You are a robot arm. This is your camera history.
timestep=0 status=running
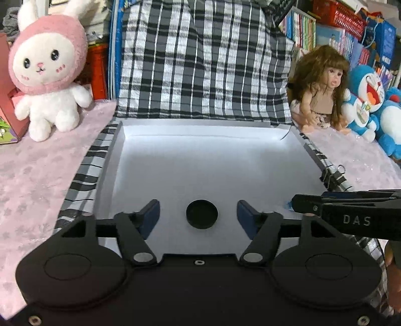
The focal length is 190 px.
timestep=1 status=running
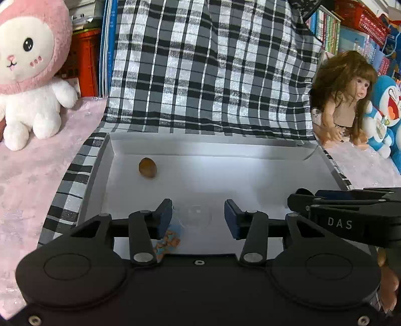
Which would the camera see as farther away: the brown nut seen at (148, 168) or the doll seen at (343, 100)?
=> doll
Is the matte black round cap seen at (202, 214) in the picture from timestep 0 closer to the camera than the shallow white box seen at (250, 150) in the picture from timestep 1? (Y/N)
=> Y.
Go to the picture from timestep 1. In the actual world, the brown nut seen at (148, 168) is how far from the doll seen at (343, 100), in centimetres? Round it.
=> 43
